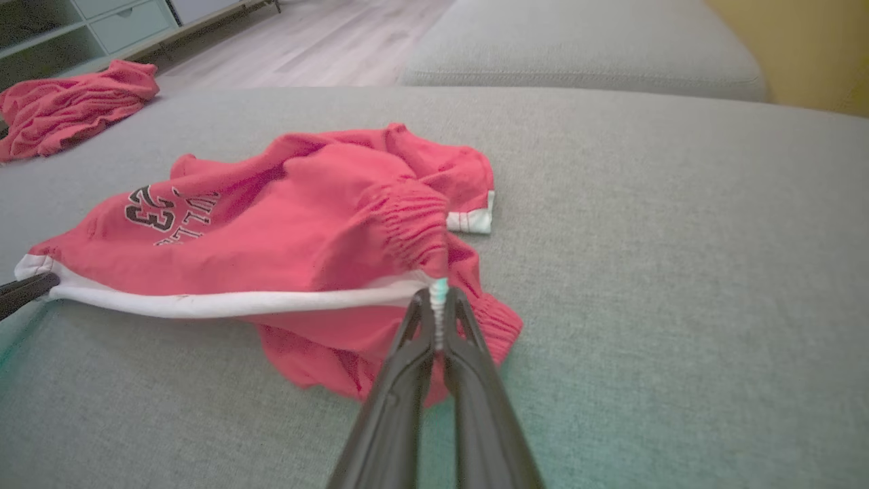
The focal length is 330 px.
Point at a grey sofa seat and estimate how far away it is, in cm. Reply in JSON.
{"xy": [656, 46], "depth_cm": 45.4}
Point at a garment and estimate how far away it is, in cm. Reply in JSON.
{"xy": [294, 240], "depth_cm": 16.2}
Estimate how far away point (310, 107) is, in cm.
34.6
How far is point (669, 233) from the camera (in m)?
0.190
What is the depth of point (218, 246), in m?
0.175
